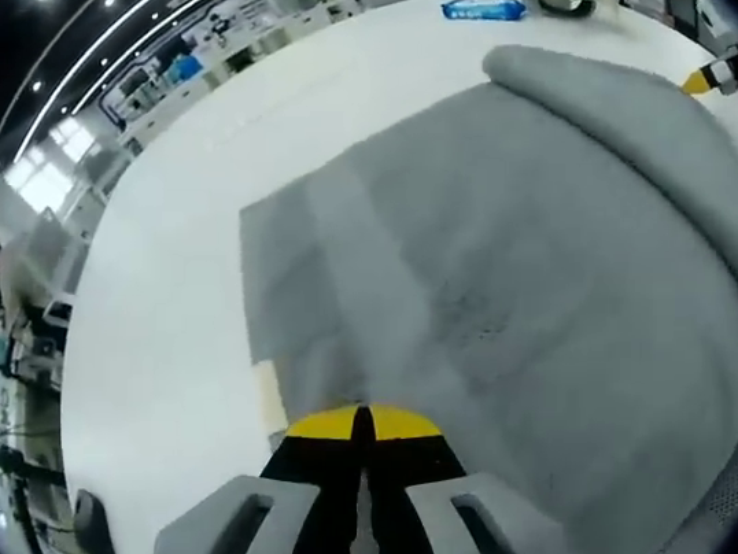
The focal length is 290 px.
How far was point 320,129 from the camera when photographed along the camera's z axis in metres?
0.268

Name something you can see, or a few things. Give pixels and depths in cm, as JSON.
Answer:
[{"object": "white desk", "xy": [183, 322], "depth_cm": 19.6}, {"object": "towel", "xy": [510, 283], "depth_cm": 13.1}]

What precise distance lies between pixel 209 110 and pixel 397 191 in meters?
0.678

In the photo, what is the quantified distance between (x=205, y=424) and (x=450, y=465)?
15.4cm

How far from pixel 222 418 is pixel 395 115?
274 millimetres

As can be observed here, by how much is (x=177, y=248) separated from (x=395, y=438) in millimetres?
283

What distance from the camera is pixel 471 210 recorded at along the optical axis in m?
0.160

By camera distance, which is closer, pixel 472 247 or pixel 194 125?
pixel 472 247

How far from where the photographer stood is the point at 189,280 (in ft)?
0.721

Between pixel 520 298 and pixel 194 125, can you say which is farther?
pixel 194 125

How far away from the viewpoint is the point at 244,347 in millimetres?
164

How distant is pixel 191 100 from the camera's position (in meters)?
1.736

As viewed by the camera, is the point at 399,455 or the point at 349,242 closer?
the point at 399,455

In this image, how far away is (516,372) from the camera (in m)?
0.110

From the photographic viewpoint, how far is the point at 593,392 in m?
0.093

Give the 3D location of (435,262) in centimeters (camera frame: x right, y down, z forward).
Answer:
(3.5, -0.8, 15.0)

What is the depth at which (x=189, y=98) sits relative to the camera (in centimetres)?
172.0

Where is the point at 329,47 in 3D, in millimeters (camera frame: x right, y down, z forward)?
(-79, -510, 491)
